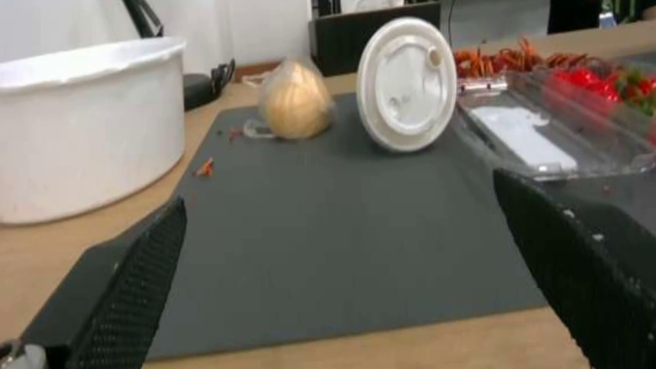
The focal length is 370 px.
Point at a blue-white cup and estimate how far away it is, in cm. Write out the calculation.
Pixel: (406, 85)
Edge pixels: (356, 89), (456, 80)
Span in the image = √((456 - 356)² + (89 - 80)²) = 100 px
True span ≈ 8.7 cm
Distance = focal length · true span / span in the image = 370 · 8.7 / 100 = 32.2 cm
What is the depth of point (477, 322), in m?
0.174
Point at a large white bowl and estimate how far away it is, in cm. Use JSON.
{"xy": [63, 121], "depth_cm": 28.5}
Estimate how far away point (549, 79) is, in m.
0.364
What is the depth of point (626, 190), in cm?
24.0
